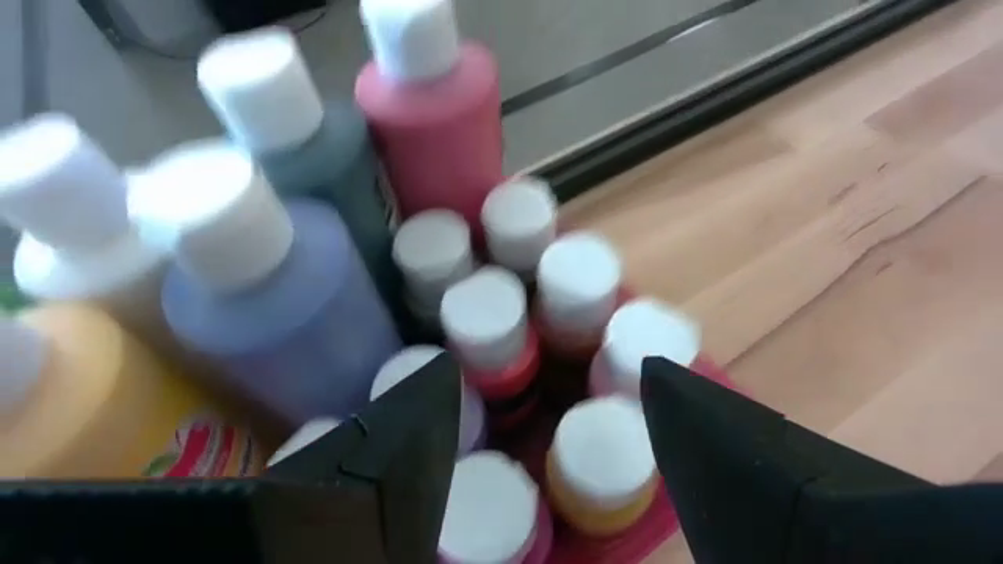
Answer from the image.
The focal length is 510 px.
If a robot asked for the leftmost of the pink paint bottle at column 427, row 83 and the white cap at column 256, row 83 picked the pink paint bottle at column 427, row 83, did it make a mistake? Return JSON.
=> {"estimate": "yes"}
In this photo, which edge of the small bottle at column 273, row 306 faces toward the pink paint bottle at column 427, row 83: right or left? Return JSON.
=> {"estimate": "right"}
If the small bottle at column 273, row 306 were knocked straight sideways toward the farther of the photo's left and right edges, which edge would it head for, right or left? Return JSON.
=> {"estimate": "right"}
